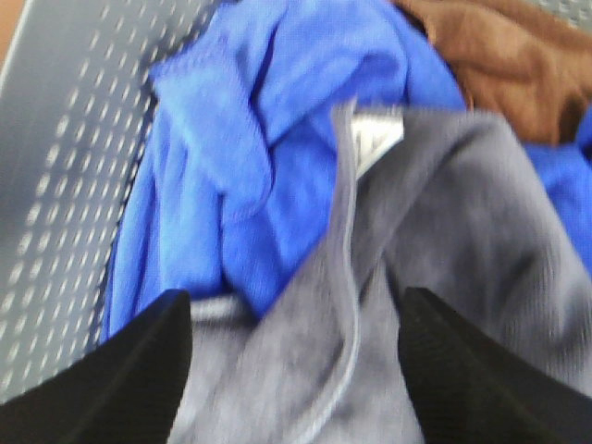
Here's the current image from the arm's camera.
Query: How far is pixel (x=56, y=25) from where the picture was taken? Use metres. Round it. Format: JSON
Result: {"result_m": 0.14}
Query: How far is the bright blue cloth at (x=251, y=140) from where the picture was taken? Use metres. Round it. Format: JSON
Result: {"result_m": 0.20}
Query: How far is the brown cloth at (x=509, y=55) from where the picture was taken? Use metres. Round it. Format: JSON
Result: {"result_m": 0.24}
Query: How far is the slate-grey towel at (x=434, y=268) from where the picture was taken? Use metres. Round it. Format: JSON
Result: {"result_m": 0.20}
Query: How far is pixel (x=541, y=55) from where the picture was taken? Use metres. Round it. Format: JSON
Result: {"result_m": 0.24}
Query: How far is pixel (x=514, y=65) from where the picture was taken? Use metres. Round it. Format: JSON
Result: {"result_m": 0.24}
